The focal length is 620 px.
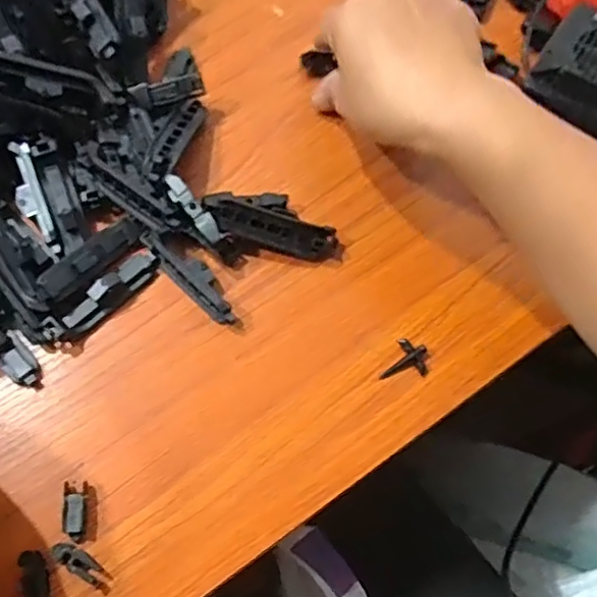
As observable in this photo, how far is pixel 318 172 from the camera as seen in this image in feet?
1.31

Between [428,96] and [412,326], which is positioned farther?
[412,326]

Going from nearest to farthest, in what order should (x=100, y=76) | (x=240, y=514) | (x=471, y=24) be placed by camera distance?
(x=240, y=514) → (x=471, y=24) → (x=100, y=76)

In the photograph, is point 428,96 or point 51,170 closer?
point 428,96

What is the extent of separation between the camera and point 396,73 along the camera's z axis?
1.070 ft

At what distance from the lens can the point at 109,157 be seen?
1.211ft

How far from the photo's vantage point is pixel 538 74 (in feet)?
1.26

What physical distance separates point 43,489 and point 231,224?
179 mm

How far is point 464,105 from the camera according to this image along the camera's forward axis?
31.3 centimetres

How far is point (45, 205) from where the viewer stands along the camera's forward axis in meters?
0.35

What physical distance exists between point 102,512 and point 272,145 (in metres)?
0.24

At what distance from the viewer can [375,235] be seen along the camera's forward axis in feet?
1.24

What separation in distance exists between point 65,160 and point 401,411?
24.5 cm

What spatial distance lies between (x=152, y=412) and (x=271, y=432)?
6.6 centimetres

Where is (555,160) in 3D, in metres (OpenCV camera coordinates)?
(0.107, -0.056, 0.292)

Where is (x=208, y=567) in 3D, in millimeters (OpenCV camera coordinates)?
(-45, 137, 293)

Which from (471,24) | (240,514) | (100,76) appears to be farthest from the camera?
(100,76)

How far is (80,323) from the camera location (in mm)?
335

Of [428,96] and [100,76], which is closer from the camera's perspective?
[428,96]

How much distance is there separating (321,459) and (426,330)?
95mm

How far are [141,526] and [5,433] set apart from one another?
90 millimetres

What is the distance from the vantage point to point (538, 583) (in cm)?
60.2

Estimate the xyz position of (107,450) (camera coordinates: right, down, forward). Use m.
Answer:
(-0.103, 0.082, 0.313)
